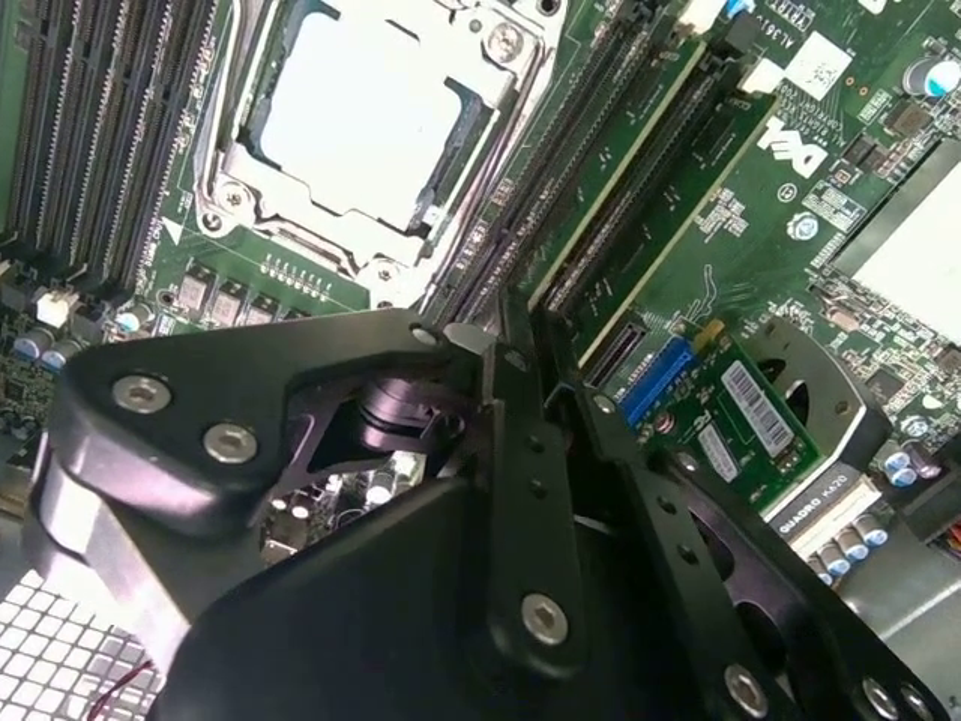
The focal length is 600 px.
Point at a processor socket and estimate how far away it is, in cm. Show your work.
Pixel: (379, 113)
Edges: (235, 53), (498, 167)
Span in pixels = √((498 - 235)² + (167 - 53)²) = 287 px
Actual span ≈ 7.2 cm
Distance = focal length · actual span / span in pixels = 600 · 7.2 / 287 = 15.1 cm
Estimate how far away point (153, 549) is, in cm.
6.6
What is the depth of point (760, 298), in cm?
18.0
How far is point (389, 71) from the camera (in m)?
0.145
